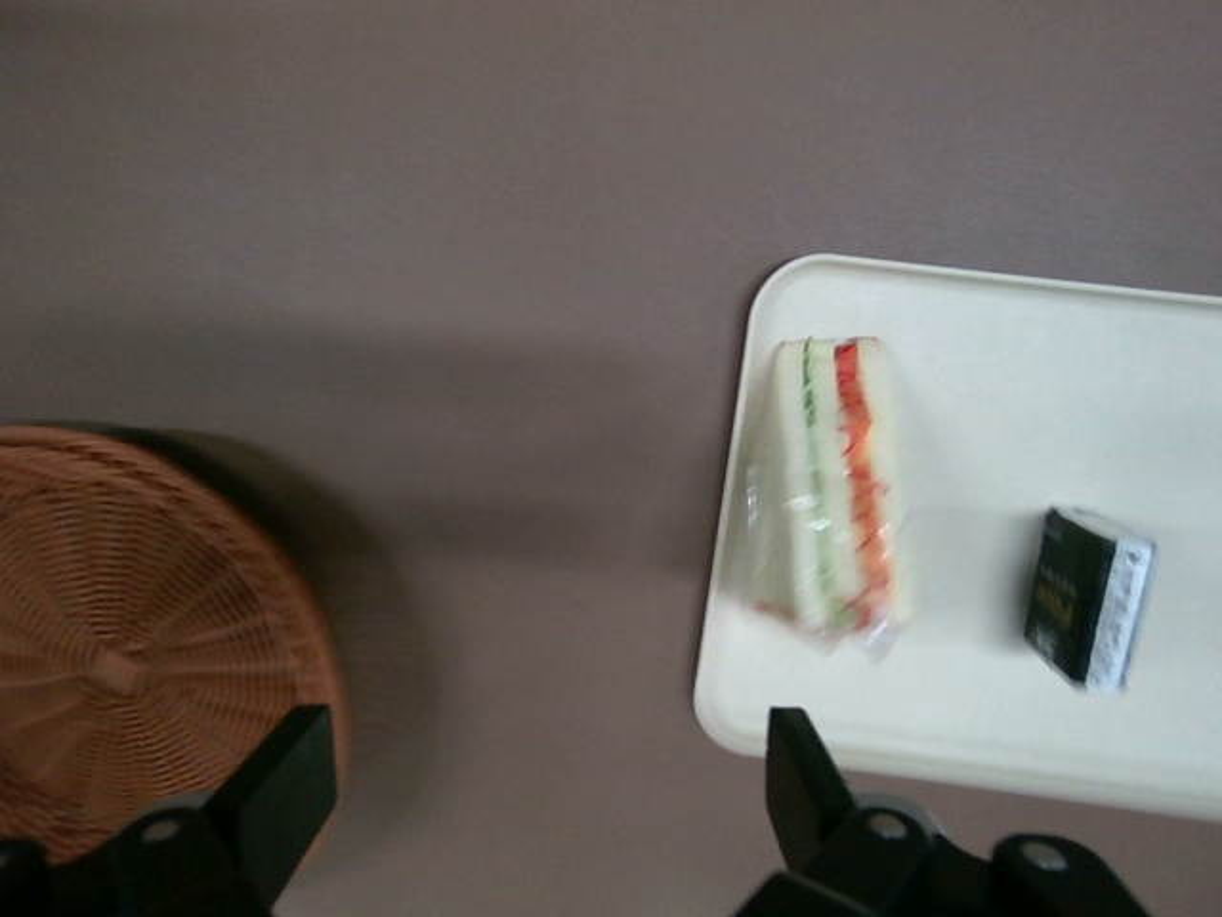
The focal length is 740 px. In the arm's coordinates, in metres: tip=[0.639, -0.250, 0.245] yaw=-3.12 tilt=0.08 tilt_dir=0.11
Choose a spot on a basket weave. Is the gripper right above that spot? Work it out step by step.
Basket weave: at (163, 635)
Spot straight below the gripper: (628, 488)
Gap right in the picture ≈ -0.268 m
Gap up in the picture ≈ -0.084 m
Picture right, in the arm's axes = (cos(yaw), sin(yaw)) = (cos(-3.12), sin(-3.12)) = (-1.000, -0.022)
Picture up, in the arm's axes = (-sin(yaw), cos(yaw)) = (0.022, -1.000)
Move = gap right × picture right + gap up × picture up = -0.268 × (-1.000, -0.022) + (-0.084) × (0.022, -1.000) = (0.266, 0.090) m
Target = tip + move = (0.639, -0.250) + (0.266, 0.090) = (0.905, -0.160) m
Distance to move = √(0.266² + 0.090²) = 0.281 m
Lined up (within 0.02 m)? 0.281 ≥ 0.02, so no
